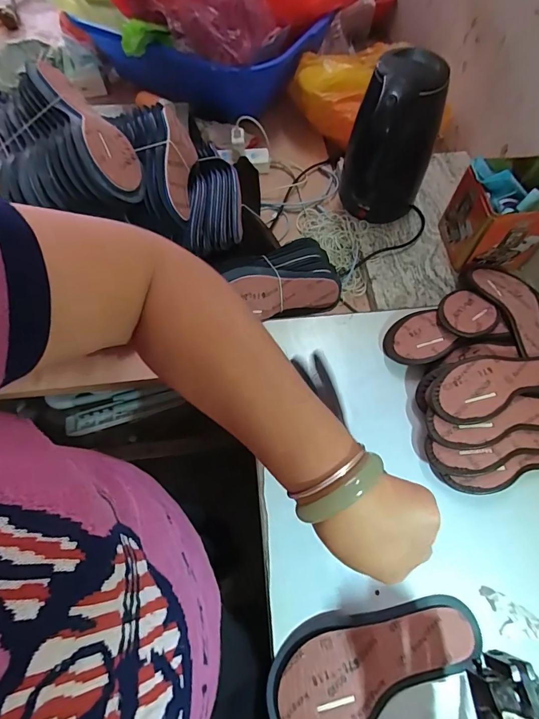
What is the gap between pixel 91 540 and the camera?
18.2cm

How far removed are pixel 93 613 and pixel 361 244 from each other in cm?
73.7

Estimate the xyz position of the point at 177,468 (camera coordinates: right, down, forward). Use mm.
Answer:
(-287, 338, 1223)

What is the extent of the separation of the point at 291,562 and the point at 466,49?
3.633 feet

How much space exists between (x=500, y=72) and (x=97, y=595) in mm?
1045

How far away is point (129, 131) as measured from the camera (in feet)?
2.096

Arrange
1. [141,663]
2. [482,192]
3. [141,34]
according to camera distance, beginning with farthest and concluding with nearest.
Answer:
1. [141,34]
2. [482,192]
3. [141,663]

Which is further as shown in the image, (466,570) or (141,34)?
(141,34)

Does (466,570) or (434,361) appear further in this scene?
(434,361)

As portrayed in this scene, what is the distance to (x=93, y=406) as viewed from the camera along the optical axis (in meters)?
1.064

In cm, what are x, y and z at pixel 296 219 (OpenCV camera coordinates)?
(6.0, -30.6, 86.0)

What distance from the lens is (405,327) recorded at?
642 mm

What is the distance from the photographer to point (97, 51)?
3.453 ft

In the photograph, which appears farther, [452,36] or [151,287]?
[452,36]

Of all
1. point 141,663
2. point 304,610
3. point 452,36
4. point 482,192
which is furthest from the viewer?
point 452,36

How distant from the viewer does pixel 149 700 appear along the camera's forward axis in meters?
0.232

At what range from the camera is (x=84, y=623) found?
179 millimetres

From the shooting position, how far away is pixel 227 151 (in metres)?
0.889

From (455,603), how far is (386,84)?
2.396 ft

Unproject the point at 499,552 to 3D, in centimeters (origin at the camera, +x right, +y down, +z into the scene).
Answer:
(30.1, 25.2, 51.4)

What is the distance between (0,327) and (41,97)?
535mm

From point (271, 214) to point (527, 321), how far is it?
0.532m

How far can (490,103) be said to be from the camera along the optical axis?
2.661 ft
